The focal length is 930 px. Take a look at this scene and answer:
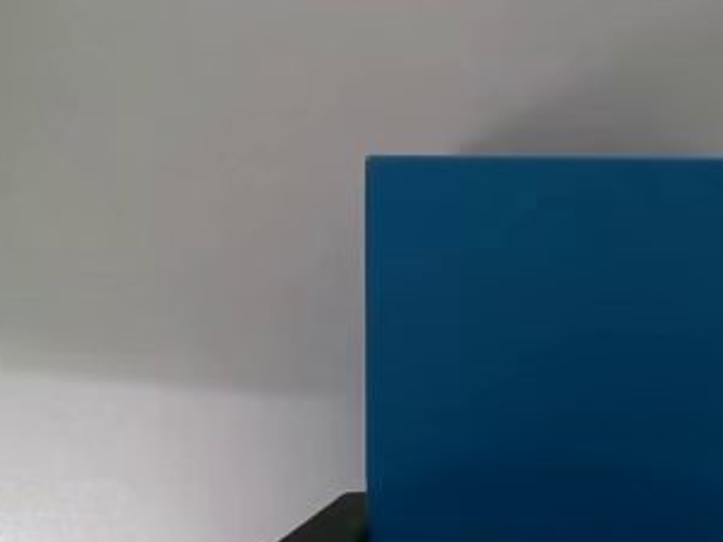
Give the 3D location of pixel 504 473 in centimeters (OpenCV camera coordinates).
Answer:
(1.3, 1.9, 8.4)

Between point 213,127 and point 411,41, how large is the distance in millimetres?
29

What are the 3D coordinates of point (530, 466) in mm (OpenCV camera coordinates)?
(16, 18, 83)

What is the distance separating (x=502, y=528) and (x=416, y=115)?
5.9cm

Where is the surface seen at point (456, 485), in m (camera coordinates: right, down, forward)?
(0.009, 0.020, 0.085)

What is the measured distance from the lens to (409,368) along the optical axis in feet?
0.281

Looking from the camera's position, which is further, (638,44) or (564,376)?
(638,44)

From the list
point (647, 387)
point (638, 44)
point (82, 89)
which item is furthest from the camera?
point (82, 89)

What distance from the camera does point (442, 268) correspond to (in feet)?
0.276

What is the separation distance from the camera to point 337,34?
12.5 cm

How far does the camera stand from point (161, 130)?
0.437ft

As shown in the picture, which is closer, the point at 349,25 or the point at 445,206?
the point at 445,206

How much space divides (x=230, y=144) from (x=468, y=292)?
0.057 meters

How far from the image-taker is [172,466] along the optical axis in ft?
0.450

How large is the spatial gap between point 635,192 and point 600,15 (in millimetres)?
45

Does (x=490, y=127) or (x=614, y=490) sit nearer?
(x=614, y=490)

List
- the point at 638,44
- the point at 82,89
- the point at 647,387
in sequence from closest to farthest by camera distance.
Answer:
the point at 647,387 < the point at 638,44 < the point at 82,89

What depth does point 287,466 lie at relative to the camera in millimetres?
133

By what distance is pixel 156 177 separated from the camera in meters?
0.134

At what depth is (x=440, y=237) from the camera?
0.084 meters

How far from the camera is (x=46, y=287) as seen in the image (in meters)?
0.140

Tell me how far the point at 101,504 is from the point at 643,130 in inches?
3.72

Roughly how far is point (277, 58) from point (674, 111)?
5.2 centimetres
